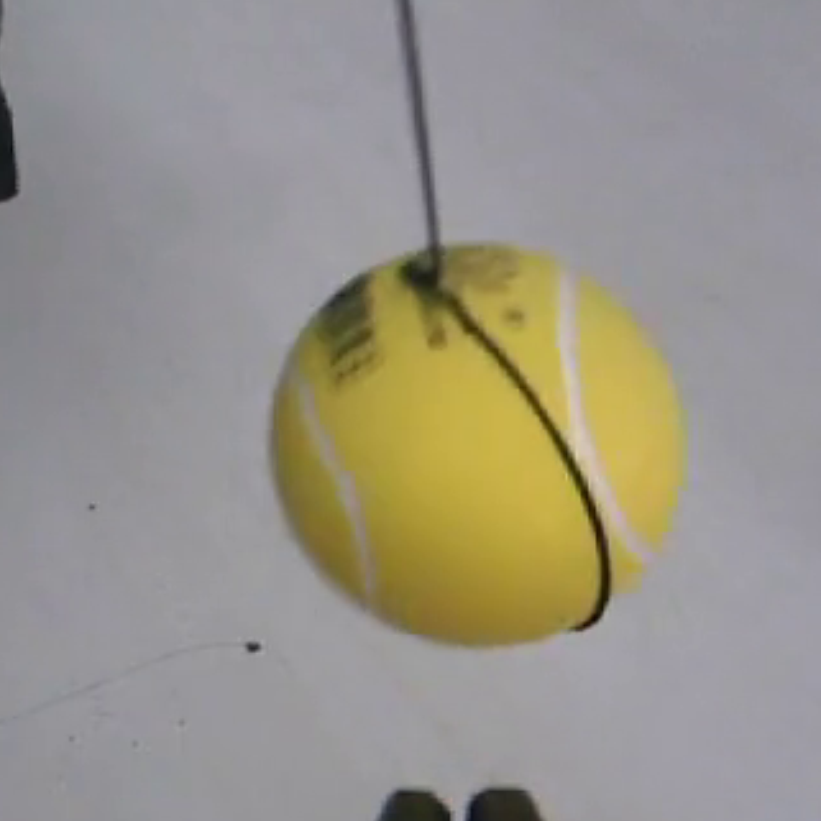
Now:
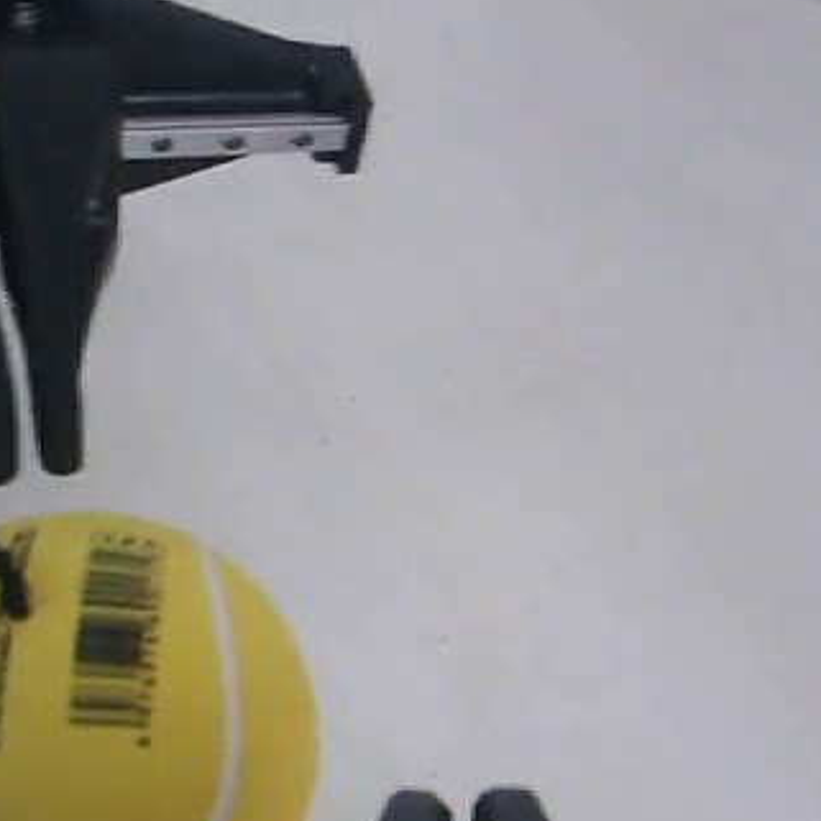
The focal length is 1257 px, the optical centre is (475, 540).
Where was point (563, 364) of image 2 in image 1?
[673, 286]
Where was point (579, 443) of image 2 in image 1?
[698, 367]
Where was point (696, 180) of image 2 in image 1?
[790, 103]
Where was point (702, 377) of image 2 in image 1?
[816, 304]
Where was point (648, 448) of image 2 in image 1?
[769, 374]
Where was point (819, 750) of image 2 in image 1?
out of view
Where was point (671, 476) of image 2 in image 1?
[796, 403]
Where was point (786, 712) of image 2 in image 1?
out of view
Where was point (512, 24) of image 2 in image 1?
out of view
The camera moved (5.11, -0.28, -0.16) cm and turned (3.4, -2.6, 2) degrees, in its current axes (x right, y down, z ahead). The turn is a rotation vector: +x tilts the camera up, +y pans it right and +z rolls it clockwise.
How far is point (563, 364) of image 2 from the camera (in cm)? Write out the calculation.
In image 1: (673, 286)
Lens distortion: small
Without the rotation = (673, 286) rotated by (-3.4, 2.6, -2) degrees = (722, 353)
Shift in x = 722 - 563 = 159 px
Pixels from centre = 722 - 475 = 247 px
Depth = (focal length * move right - pixels from centre * move ahead) / shift = (1257 * 5.11 - 247 * (-0.16)) / 159 = (6423.27 - (-39.52)) / 159 = 6462.79 / 159 = 40.6 cm
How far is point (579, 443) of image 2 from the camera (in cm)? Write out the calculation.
In image 1: (698, 367)
Lens distortion: small
Without the rotation = (698, 367) rotated by (-3.4, 2.6, -2) degrees = (751, 433)
Shift in x = 751 - 579 = 172 px
Pixels from centre = 751 - 475 = 276 px
Depth = (focal length * move right - pixels from centre * move ahead) / shift = (1257 * 5.11 - 276 * (-0.16)) / 172 = (6423.27 - (-44.16)) / 172 = 6467.43 / 172 = 37.6 cm
